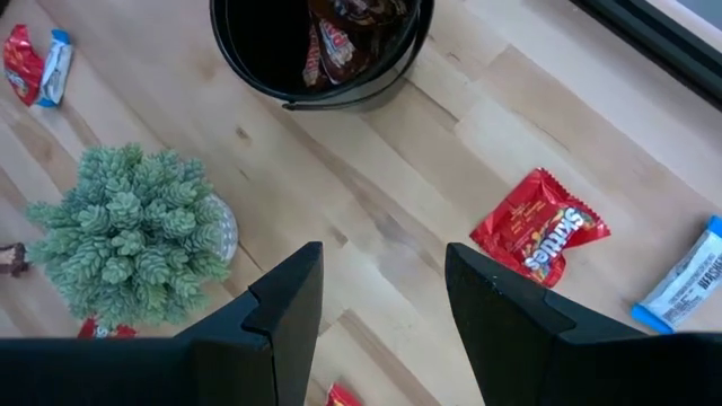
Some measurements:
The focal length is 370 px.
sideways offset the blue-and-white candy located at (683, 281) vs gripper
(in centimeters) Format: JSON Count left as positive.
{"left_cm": -22.0}

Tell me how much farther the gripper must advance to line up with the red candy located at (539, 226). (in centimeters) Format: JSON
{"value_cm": 16.5}

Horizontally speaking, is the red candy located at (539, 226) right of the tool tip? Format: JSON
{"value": true}

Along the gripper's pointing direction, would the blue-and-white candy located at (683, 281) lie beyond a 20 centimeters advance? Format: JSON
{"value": false}

